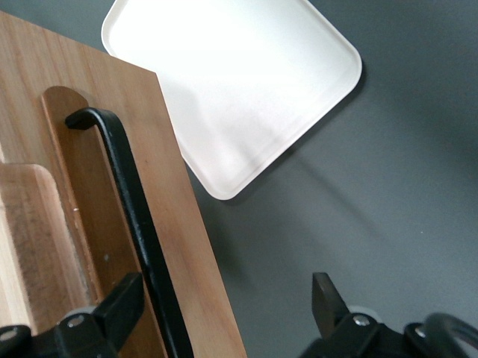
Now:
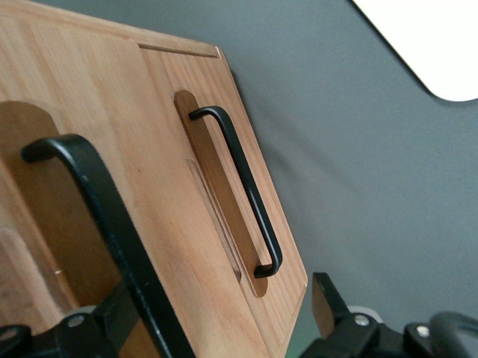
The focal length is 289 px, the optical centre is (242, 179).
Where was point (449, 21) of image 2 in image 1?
[218, 150]
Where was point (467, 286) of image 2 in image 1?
[257, 337]
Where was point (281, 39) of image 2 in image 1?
hidden
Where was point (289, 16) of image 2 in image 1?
hidden
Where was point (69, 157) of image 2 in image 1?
moved
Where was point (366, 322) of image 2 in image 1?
on the gripper
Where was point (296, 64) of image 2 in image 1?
hidden
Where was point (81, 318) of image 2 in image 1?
on the gripper
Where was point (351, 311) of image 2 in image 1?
on the gripper
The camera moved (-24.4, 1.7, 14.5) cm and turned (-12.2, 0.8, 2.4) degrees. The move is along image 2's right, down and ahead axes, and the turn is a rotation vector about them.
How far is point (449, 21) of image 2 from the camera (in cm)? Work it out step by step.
In image 1: (218, 150)
Lens distortion: small
Without the rotation = (218, 150) rotated by (12.2, -0.8, -2.4) degrees = (210, 87)
Disparity in x = 210 - 449 = -239 px
Pixels from centre = 210 - 242 = -32 px
Depth = (focal length × move right - pixels from centre × move ahead) / disparity = (289 × (-24.4) - (-32) × 14.5) / (-239) = (-7051.6 - (-464)) / (-239) = -6587.6 / (-239) = 27.6 cm
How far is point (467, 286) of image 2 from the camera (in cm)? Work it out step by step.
In image 1: (257, 337)
Lens distortion: small
Without the rotation = (257, 337) rotated by (12.2, -0.8, -2.4) degrees = (257, 264)
Disparity in x = 257 - 467 = -210 px
Pixels from centre = 257 - 242 = 15 px
Depth = (focal length × move right - pixels from centre × move ahead) / disparity = (289 × (-24.4) - 15 × 14.5) / (-210) = (-7051.6 - 217.5) / (-210) = -7269.1 / (-210) = 34.6 cm
